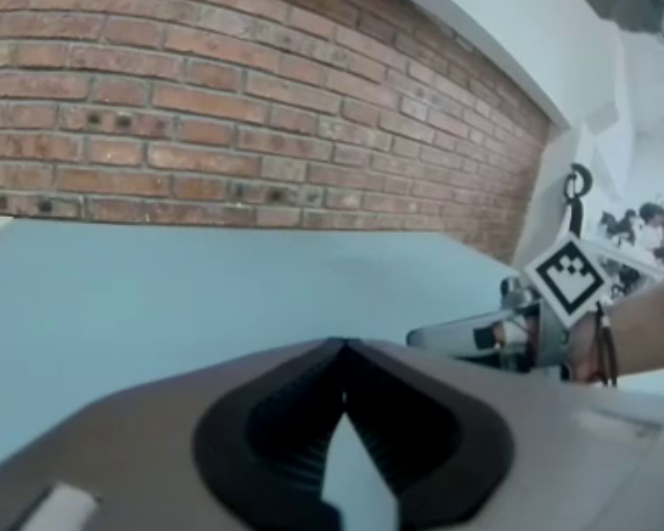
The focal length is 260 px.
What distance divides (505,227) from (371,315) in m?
1.205

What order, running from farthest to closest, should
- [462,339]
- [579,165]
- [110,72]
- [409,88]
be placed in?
[579,165]
[409,88]
[110,72]
[462,339]

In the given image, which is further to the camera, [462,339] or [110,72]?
[110,72]

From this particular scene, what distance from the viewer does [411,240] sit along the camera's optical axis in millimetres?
779

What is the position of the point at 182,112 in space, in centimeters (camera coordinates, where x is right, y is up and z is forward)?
(-29.0, 28.0, 41.2)

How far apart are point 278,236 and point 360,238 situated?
226 millimetres

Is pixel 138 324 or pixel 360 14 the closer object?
pixel 138 324

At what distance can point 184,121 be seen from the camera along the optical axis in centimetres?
42.1

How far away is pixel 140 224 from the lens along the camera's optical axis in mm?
472

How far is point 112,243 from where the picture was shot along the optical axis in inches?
15.63

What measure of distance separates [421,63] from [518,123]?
68.9 centimetres

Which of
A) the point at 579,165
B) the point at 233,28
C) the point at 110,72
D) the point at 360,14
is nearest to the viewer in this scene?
the point at 110,72

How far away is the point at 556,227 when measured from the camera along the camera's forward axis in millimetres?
1192

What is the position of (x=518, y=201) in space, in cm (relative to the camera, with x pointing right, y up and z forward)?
(99.2, 30.4, 120.4)

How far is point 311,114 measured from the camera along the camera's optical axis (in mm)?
530

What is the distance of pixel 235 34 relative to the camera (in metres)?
0.376

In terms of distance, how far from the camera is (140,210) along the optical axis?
18.12 inches

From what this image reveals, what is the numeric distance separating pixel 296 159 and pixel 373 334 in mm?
409

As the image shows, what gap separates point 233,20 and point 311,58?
0.610 ft

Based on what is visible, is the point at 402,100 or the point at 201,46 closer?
the point at 201,46

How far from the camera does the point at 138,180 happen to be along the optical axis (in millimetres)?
433

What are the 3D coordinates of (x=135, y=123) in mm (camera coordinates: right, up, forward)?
(-371, 247, 380)

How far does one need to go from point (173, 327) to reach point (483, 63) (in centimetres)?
113.8
